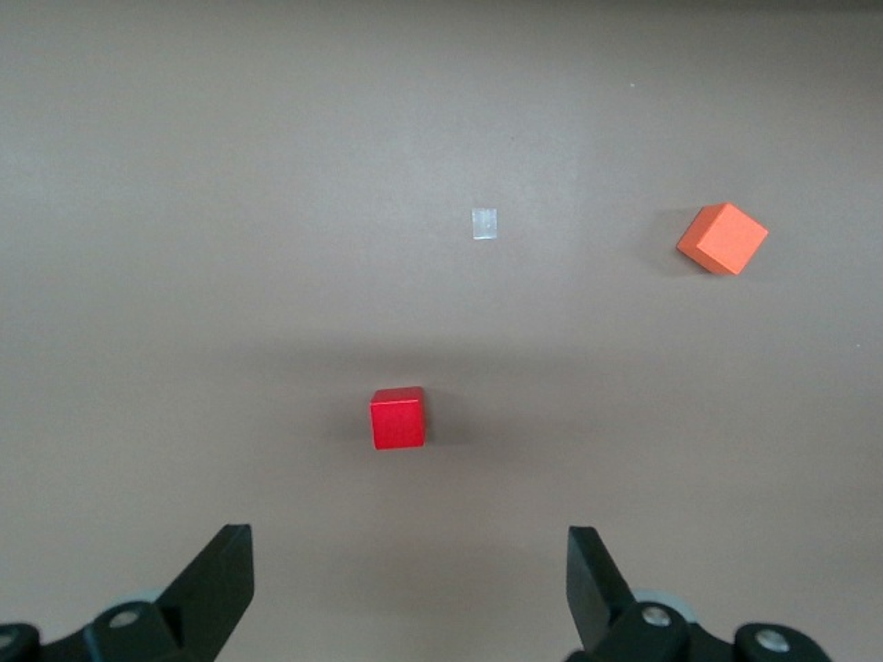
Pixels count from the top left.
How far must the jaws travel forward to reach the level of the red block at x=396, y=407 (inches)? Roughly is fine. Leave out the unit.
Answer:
14
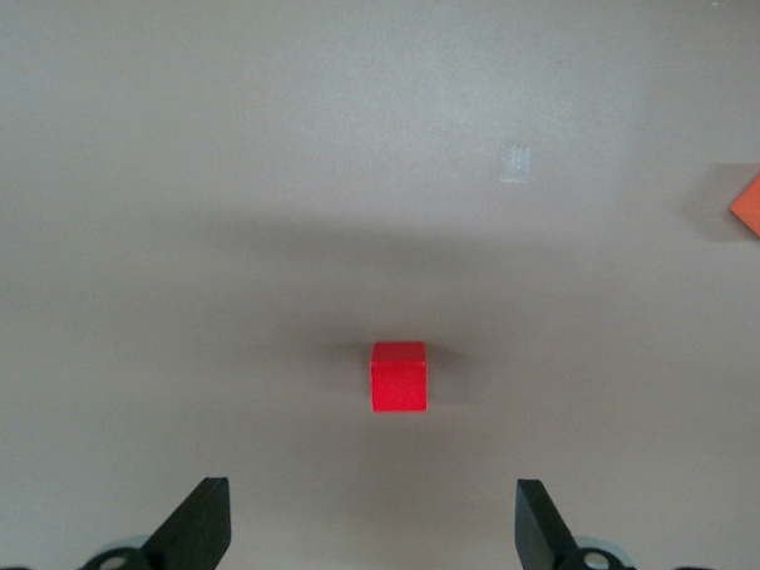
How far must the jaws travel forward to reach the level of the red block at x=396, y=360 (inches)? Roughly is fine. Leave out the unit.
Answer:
10
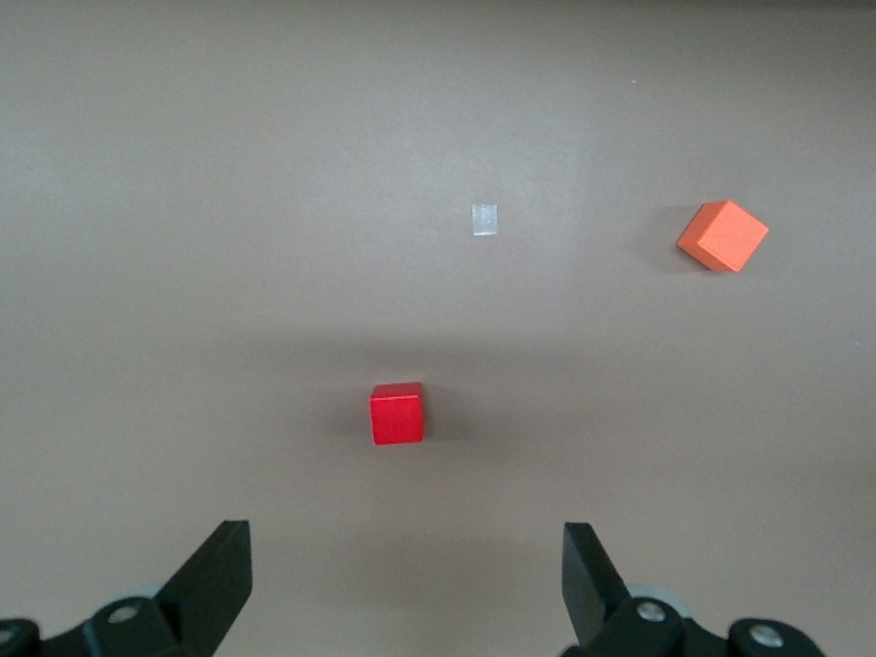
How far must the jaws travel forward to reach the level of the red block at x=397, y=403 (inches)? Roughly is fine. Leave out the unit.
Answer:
14
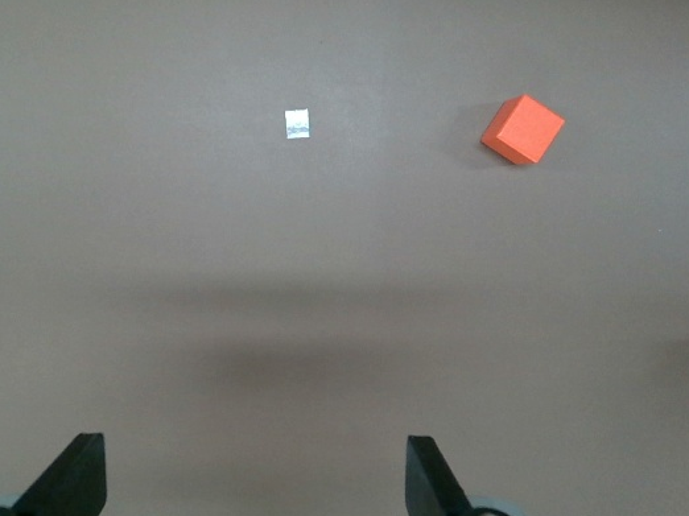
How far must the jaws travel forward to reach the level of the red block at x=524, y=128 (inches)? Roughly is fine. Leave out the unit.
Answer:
14
